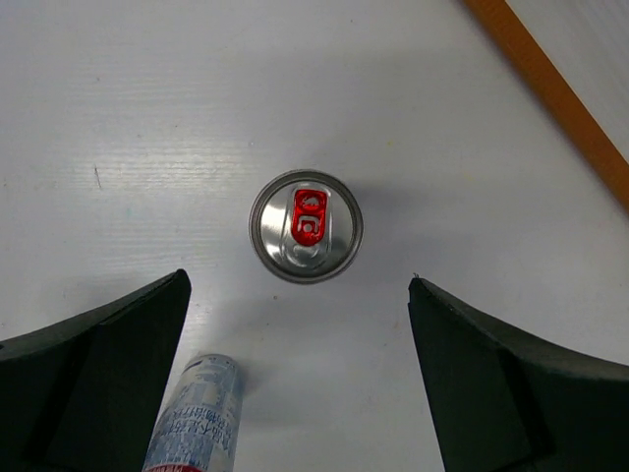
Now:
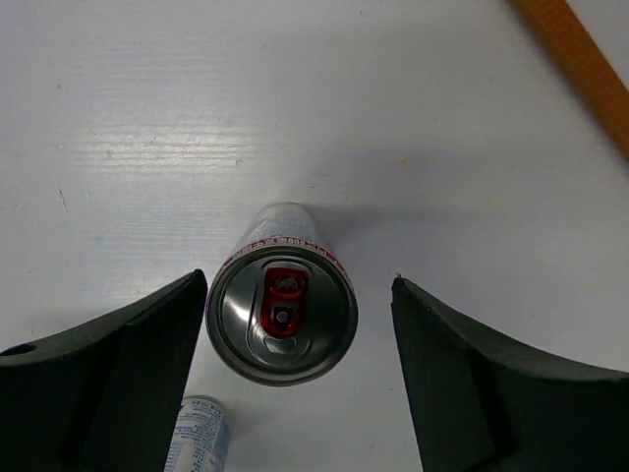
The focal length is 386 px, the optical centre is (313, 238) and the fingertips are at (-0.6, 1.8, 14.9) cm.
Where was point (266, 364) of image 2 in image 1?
[295, 266]
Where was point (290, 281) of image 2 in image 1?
[313, 200]
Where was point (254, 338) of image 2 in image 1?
[285, 246]
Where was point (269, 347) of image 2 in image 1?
[296, 254]
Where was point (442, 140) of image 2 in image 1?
[423, 127]
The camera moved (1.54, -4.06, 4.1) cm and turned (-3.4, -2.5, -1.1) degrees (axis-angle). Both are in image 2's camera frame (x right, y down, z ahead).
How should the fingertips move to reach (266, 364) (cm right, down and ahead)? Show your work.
Match in image 1: (295, 266)
Lens distortion: small
With the camera's turn undone = (295, 266) rotated by (3.4, 2.5, 1.1) degrees = (312, 243)
Disparity in y = 243 - 364 = -121 px
Pixels from centre = 243 - 238 = 5 px
Depth = (focal length × move down - pixels from centre × move ahead) / disparity = (386 × (-4.06) - 5 × 4.1) / (-121) = (-1567.16 - 20.5) / (-121) = -1587.66 / (-121) = 13.1 cm
Right of the camera = (x - centre x) × depth / focal length = (266 - 313) × 13.1 / 386 = -1.6 cm
Down from the camera = (y - centre y) × depth / focal length = (364 - 238) × 13.1 / 386 = 4.3 cm
From the fingertips = (right, down, depth) - fingertips = (-1.6, 4.3, 13.1) - (-0.6, 1.8, 14.9) = (-1.0, 2.5, -1.8) cm
Would the fingertips close on that exact spot? maybe
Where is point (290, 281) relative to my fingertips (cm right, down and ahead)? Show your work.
Match in image 1: (313, 200)
Lens distortion: small
With the camera's turn undone = (313, 200) rotated by (3.4, 2.5, 1.1) degrees = (331, 177)
Disparity in y = 177 - 281 = -104 px
Pixels from centre = 177 - 238 = -61 px
Depth = (focal length × move down - pixels from centre × move ahead) / disparity = (386 × (-4.06) - (-61) × 4.1) / (-104) = (-1567.16 - (-250.1)) / (-104) = -1317.06 / (-104) = 12.7 cm
Right of the camera = (x - centre x) × depth / focal length = (290 - 313) × 12.7 / 386 = -0.8 cm
Down from the camera = (y - centre y) × depth / focal length = (281 - 238) × 12.7 / 386 = 1.4 cm
From the fingertips = (right, down, depth) - fingertips = (-0.8, 1.4, 12.7) - (-0.6, 1.8, 14.9) = (-0.2, -0.4, -2.2) cm
Would the fingertips close on that exact spot? no
